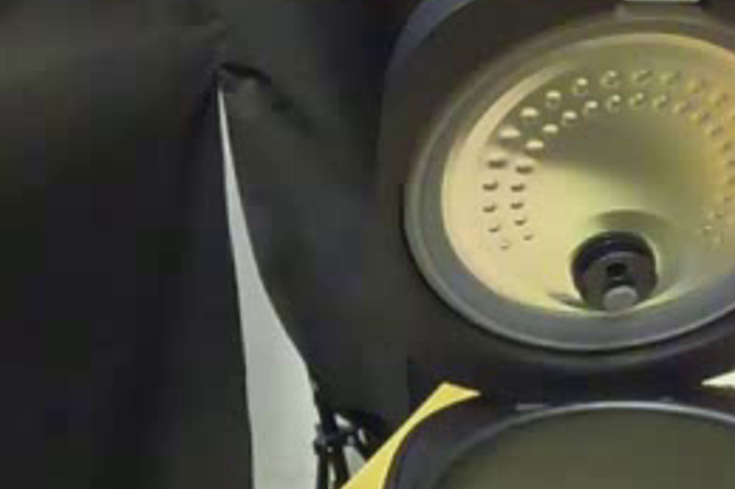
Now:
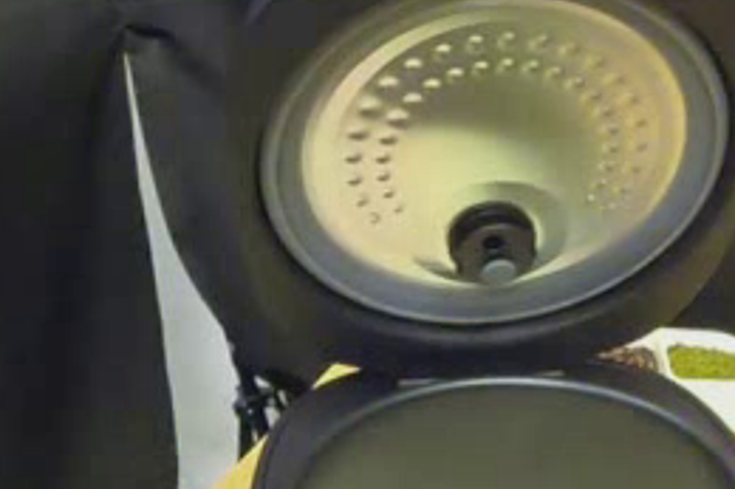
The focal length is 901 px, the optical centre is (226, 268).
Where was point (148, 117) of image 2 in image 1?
[240, 155]
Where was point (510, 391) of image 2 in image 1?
[626, 414]
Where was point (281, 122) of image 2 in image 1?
[427, 150]
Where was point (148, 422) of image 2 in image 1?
[227, 458]
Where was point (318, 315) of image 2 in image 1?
[443, 340]
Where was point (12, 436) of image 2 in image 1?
[99, 464]
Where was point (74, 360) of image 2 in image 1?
[163, 391]
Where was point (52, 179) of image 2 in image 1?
[149, 211]
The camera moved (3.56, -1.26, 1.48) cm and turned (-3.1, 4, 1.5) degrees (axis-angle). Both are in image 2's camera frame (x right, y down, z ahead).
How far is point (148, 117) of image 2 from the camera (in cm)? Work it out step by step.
Match in image 1: (240, 155)
Lens distortion: too large to triangulate
Depth ≈ 115.5 cm
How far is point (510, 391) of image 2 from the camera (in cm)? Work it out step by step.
Match in image 1: (626, 414)
Lens distortion: too large to triangulate
Depth ≈ 42.4 cm
